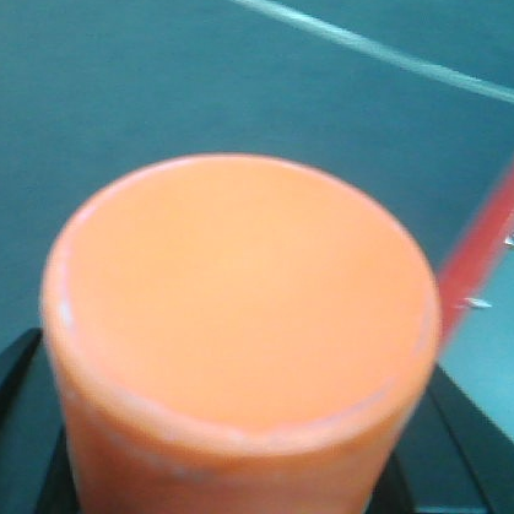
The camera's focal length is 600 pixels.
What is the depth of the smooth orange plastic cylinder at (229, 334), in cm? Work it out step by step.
Physical span ≈ 4.9 cm
Opposite edges: (44, 334), (439, 334)
Span in pixels = 439 - 44 = 395 px
Depth = focal length * physical span / span in pixels = 600 * 4.9 / 395 = 7.4 cm
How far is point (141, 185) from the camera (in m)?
0.09
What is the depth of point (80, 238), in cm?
8.1
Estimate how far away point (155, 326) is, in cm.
7.4
